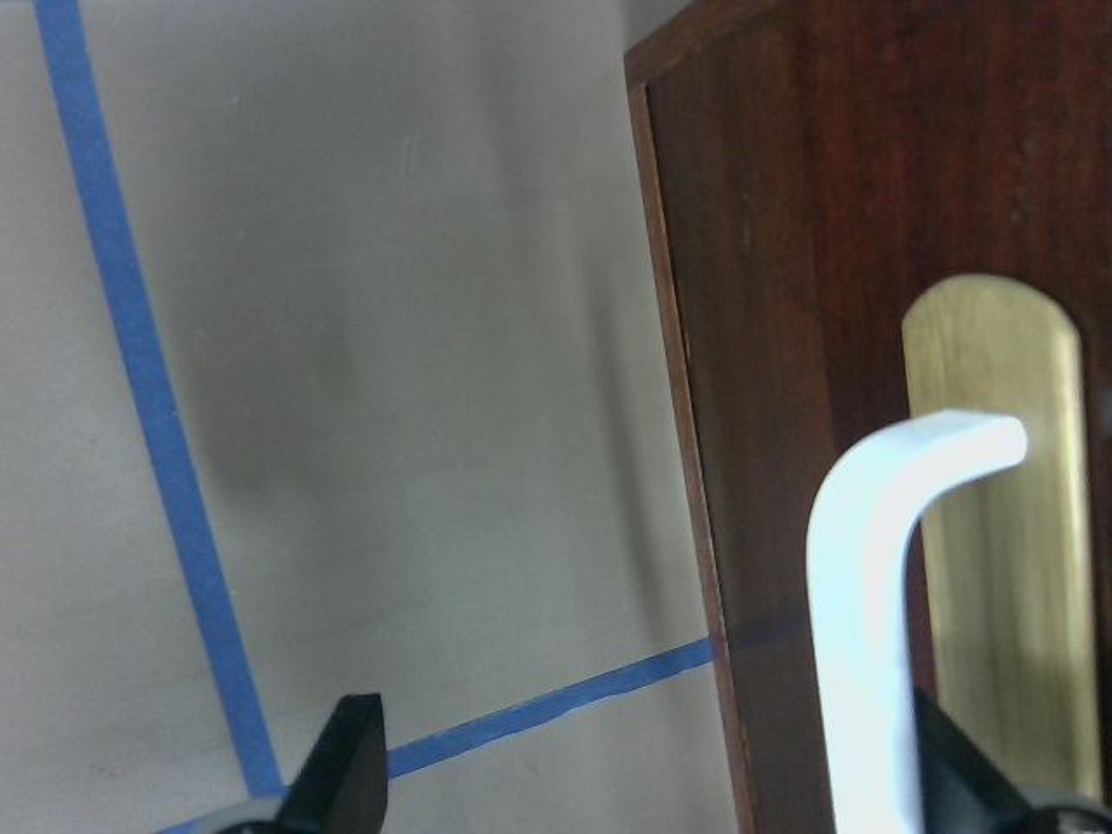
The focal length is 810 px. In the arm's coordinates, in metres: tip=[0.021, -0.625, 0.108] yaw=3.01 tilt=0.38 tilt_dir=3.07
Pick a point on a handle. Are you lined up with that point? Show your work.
Handle: pixel (878, 487)
Spot straight below the gripper: (475, 569)
Gap right in the image ~ 0.029 m
Gap up in the image ~ 0.048 m
Image right, in the arm's axes = (cos(yaw), sin(yaw)) = (cos(3.01), sin(3.01)) = (-0.991, 0.131)
Image up, in the arm's axes = (-sin(yaw), cos(yaw)) = (-0.131, -0.991)
Move = gap right * image right + gap up * image up = 0.029 * (-0.991, 0.131) + 0.048 * (-0.131, -0.991) = (-0.035, -0.044) m
Goal = tip + move = (0.021, -0.625) + (-0.035, -0.044) = (-0.014, -0.669) m
Distance to move = sqrt((-0.035)**2 + (-0.044)**2) = 0.056 m
Lined up (within 0.02 m)? 0.056 >= 0.02, so no
